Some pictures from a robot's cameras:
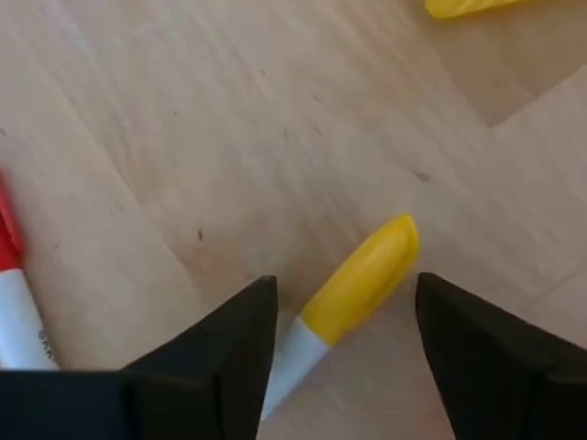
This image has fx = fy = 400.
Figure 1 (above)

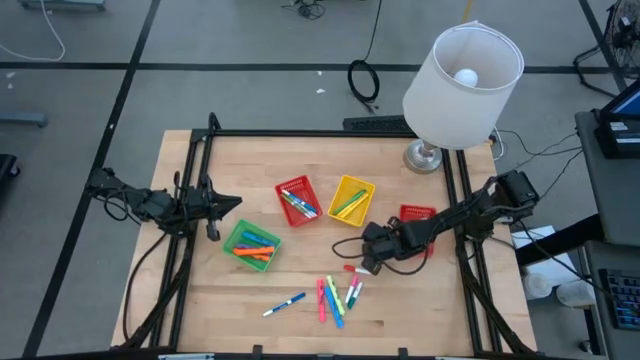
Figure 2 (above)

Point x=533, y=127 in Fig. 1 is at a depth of 0.110 metres.
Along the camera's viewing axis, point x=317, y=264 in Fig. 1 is 0.114 metres out.
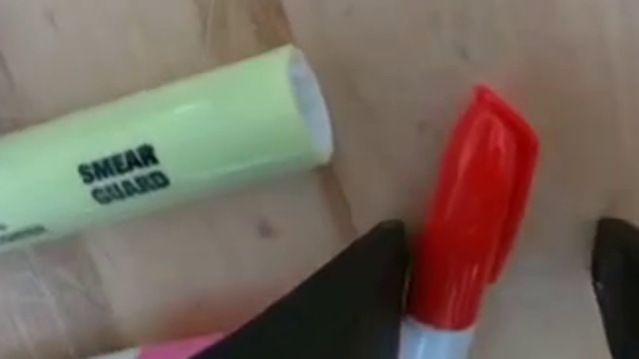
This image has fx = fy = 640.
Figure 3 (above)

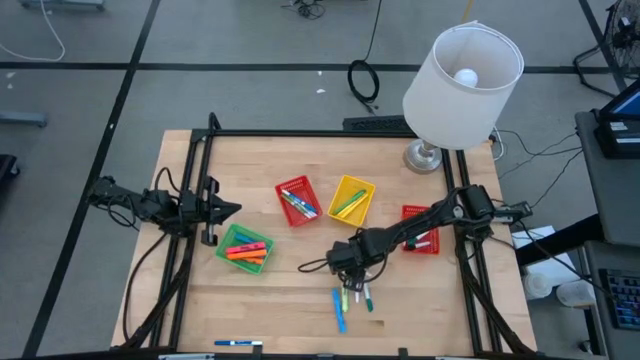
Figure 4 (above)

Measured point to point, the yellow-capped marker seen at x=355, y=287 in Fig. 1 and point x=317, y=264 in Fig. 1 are 0.014 metres apart.
